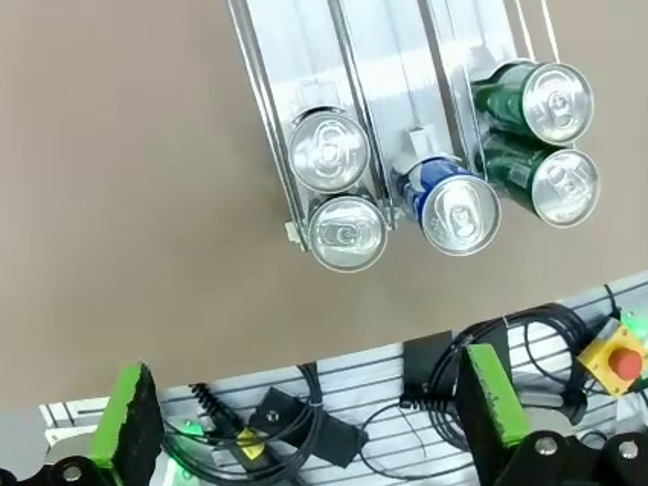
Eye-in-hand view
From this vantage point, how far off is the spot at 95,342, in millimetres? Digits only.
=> 513
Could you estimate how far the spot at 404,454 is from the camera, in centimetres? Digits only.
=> 72.8
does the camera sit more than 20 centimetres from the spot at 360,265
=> yep
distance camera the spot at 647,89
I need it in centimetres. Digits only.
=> 45.8
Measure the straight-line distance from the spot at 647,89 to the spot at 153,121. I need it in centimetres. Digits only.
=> 46.4
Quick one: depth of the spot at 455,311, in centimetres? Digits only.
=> 51.3
